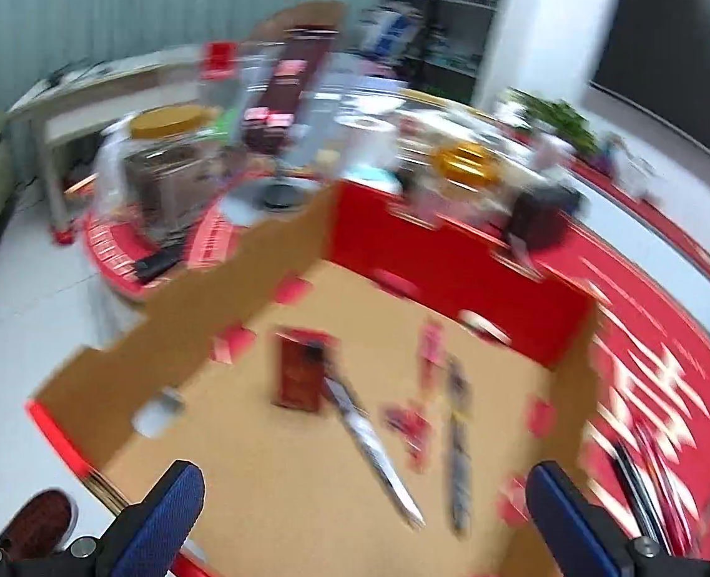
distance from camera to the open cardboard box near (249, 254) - 26.0 cm.
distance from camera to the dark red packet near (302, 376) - 21.9 cm.
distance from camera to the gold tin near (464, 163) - 41.5 cm.
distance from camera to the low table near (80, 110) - 85.8 cm.
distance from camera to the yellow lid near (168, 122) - 40.1 cm.
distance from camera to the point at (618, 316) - 40.5 cm.
